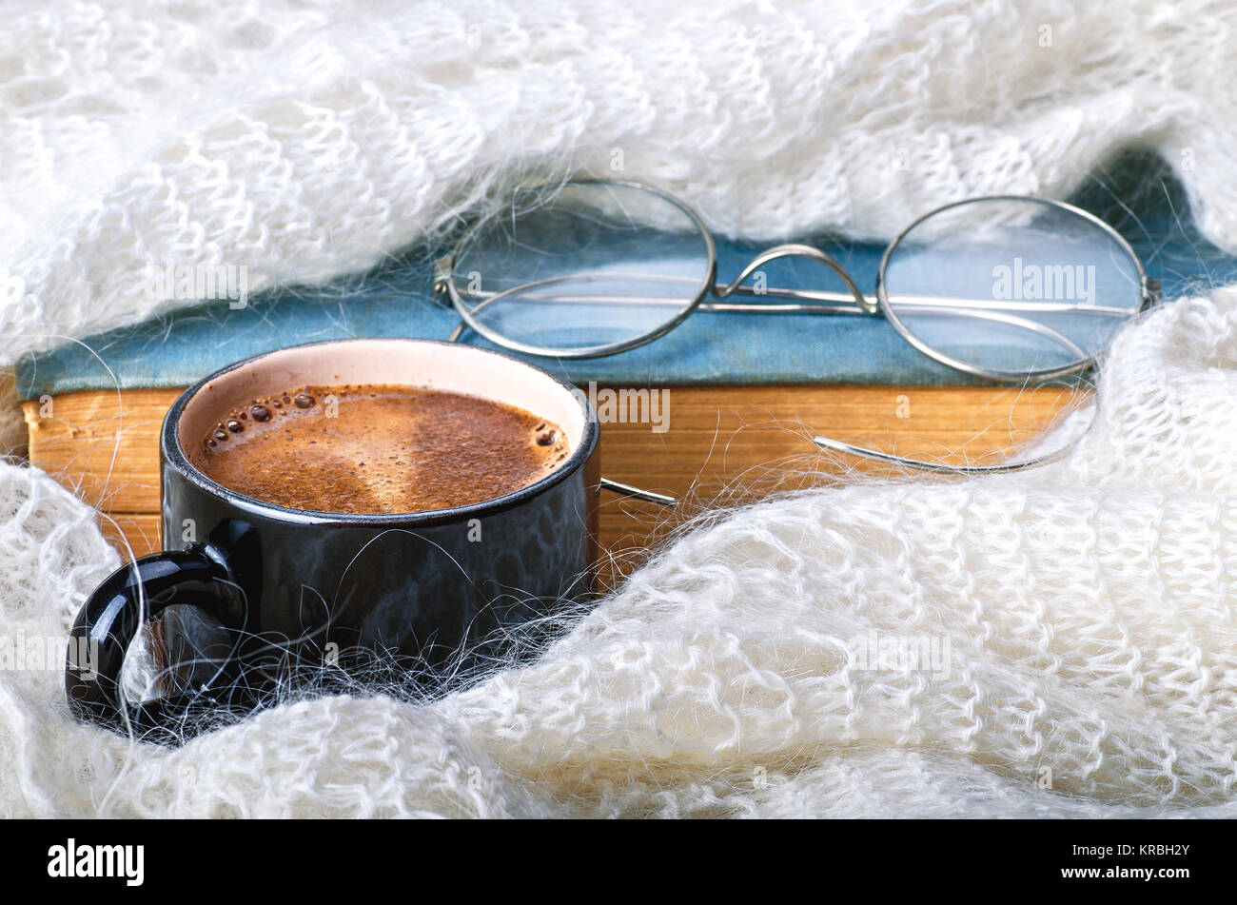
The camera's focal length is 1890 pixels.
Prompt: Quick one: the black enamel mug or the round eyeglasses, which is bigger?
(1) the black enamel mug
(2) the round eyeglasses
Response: (2)

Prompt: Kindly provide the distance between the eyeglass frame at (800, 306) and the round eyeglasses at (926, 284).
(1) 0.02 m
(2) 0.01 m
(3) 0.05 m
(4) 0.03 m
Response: (4)

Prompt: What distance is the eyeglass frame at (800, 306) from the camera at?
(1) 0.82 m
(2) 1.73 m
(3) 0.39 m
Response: (3)

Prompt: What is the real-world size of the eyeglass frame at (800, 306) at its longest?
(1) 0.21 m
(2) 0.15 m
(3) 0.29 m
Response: (2)

